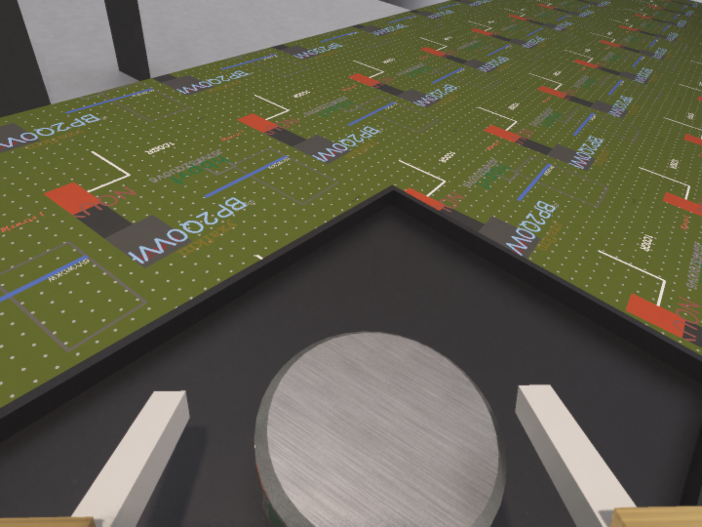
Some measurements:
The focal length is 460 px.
In this picture, how far from the camera is the tray at (366, 288)? (in millimeters) Roughly is fine. Leave out the unit.
=> 249
In this picture, how far from the camera is the can at (376, 439)? (in millimeters) Roughly is fine. Leave out the unit.
=> 148
In this picture, how far from the camera is the surface at (530, 146)? (in millimeters) Roughly is fine. Leave out the unit.
=> 414
In this picture, how far from the camera is the surface at (512, 122)? (in millimeters) Roughly is fine. Leave out the unit.
=> 451
In this picture, how far from the camera is the surface at (458, 258)? (in millimeters) Roughly is fine. Leave out the unit.
=> 278
In this picture, how far from the camera is the surface at (622, 158)? (in millimeters) Roughly is fine. Leave out the unit.
=> 420
From this vantage point, how far off is the surface at (361, 513)? (in millimeters) Roughly is fine. Leave out the unit.
=> 131
How far is the surface at (472, 64) from where the picture was taken? (in millimeters) Roughly is fine. Leave out the unit.
=> 570
